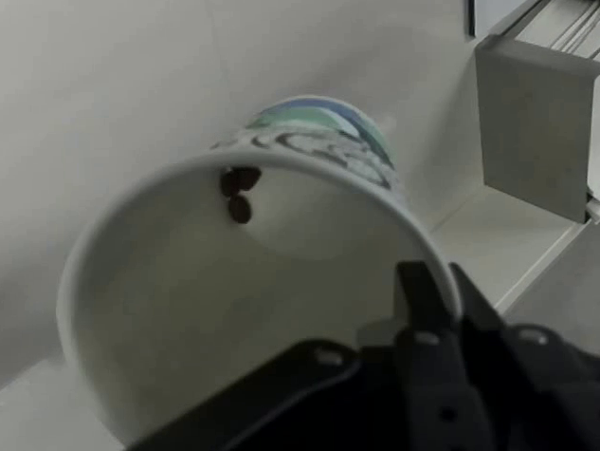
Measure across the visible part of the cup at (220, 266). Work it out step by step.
Physical size ≈ 8.3 cm
Endpoints: (59, 327), (403, 197)
Size in pixels = √((403 − 59)² + (327 − 197)²) = 368 px
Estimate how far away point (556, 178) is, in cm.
62.8
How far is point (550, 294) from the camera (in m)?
0.606
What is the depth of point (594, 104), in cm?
56.3
